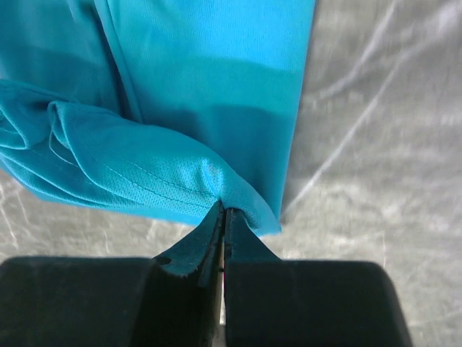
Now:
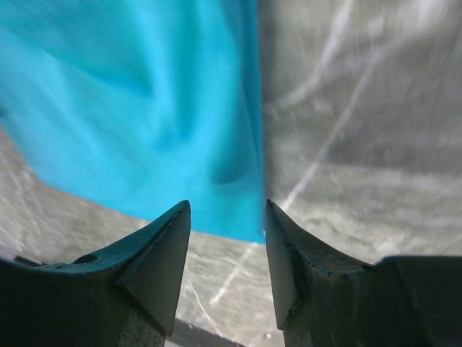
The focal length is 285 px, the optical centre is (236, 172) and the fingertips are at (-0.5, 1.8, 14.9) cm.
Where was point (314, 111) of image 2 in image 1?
[348, 100]
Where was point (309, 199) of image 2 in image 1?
[332, 175]
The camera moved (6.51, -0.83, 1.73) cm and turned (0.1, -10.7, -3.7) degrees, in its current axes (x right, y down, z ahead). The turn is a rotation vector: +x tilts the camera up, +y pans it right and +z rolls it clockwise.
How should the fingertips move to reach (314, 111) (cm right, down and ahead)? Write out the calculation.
Same point in image 1: (348, 100)
Lens distortion: small
With the camera's turn undone = (348, 100) rotated by (-0.1, 10.7, 3.7) degrees = (420, 103)
Disparity in x = 420 - 314 = 106 px
Pixels from centre = 420 - 236 = 184 px
Depth = (focal length * move right - pixels from centre * move ahead) / disparity = (285 * 6.51 - 184 * 1.73) / 106 = (1855.35 - 318.32) / 106 = 1537.03 / 106 = 14.5 cm
Right of the camera = (x - centre x) * depth / focal length = (314 - 236) * 14.5 / 285 = 4.0 cm
Down from the camera = (y - centre y) * depth / focal length = (111 - 172) * 14.5 / 285 = -3.1 cm
Offset = (right, down, depth) - fingertips = (4.0, -3.1, 14.5) - (-0.5, 1.8, 14.9) = (4.5, -4.9, -0.4) cm
Between the fingers? no
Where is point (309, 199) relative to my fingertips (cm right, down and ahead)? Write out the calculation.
Same point in image 1: (332, 175)
Lens distortion: small
With the camera's turn undone = (332, 175) rotated by (-0.1, 10.7, 3.7) degrees = (396, 184)
Disparity in x = 396 - 309 = 87 px
Pixels from centre = 396 - 236 = 160 px
Depth = (focal length * move right - pixels from centre * move ahead) / disparity = (285 * 6.51 - 160 * 1.73) / 87 = (1855.35 - 276.8) / 87 = 1578.55 / 87 = 18.1 cm
Right of the camera = (x - centre x) * depth / focal length = (309 - 236) * 18.1 / 285 = 4.6 cm
Down from the camera = (y - centre y) * depth / focal length = (199 - 172) * 18.1 / 285 = 1.7 cm
Offset = (right, down, depth) - fingertips = (4.6, 1.7, 18.1) - (-0.5, 1.8, 14.9) = (5.1, -0.1, 3.2) cm
Between the fingers? no
